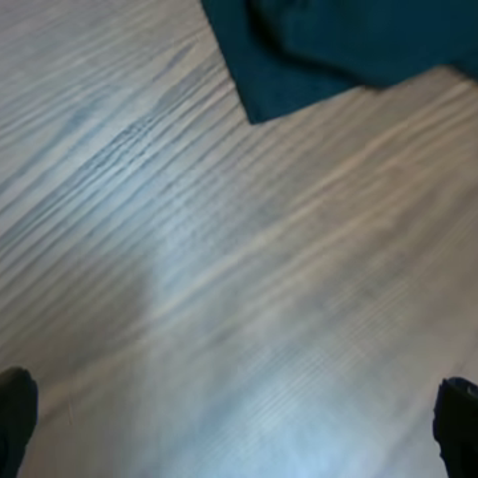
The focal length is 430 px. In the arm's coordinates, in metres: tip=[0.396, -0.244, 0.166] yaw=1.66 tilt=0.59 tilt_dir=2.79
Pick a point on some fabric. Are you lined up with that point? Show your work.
Fabric: at (307, 48)
Where the gripper would land: (159, 314)
Gap right in the image ≈ 0.090 m
Gap up in the image ≈ 0.174 m
Image right, in the arm's axes = (cos(yaw), sin(yaw)) = (cos(1.66), sin(1.66)) = (-0.089, 0.996)
Image up, in the arm's axes = (-sin(yaw), cos(yaw)) = (-0.996, -0.089)
Move = gap right × image right + gap up × image up = 0.090 × (-0.089, 0.996) + 0.174 × (-0.996, -0.089) = (-0.181, 0.074) m
New position = tip + move = (0.396, -0.244) + (-0.181, 0.074) = (0.215, -0.170) m
Distance to move = √((-0.181)² + 0.074²) = 0.196 m
Lined up (within 0.02 m)? 0.196 ≥ 0.02, so no
